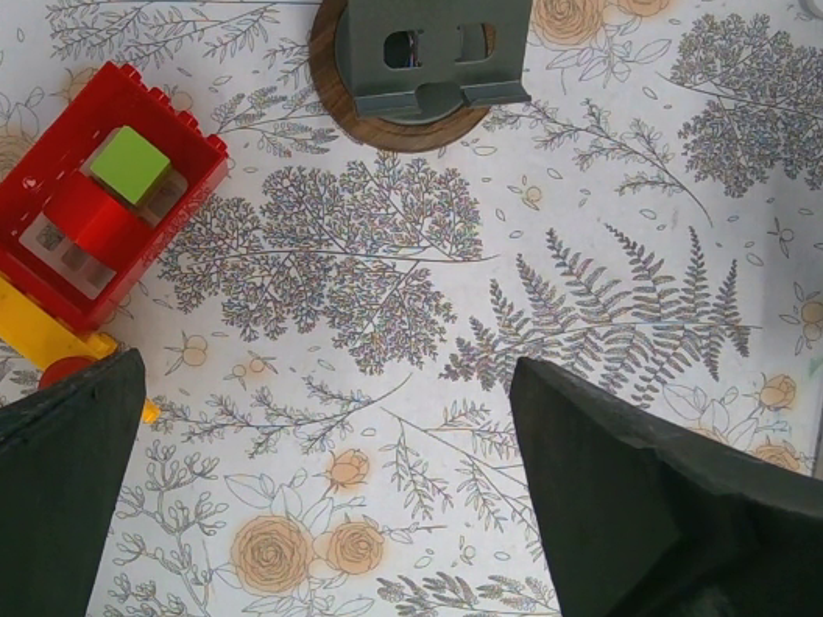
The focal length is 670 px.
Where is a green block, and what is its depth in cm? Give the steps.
Location: (130, 165)
Opposite edges: (104, 145), (155, 186)
Size in the image = √((155 − 104)² + (186 − 145)²) = 65 px
Physical size ≈ 2.7 cm
Distance from the camera = focal length × physical size ÷ size in the image = 670 × 2.7 ÷ 65 = 27.8 cm
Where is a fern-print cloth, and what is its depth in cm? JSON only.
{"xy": [625, 237], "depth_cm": 32.9}
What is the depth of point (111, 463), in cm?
13.3
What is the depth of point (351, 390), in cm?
32.5
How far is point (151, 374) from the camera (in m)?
0.32
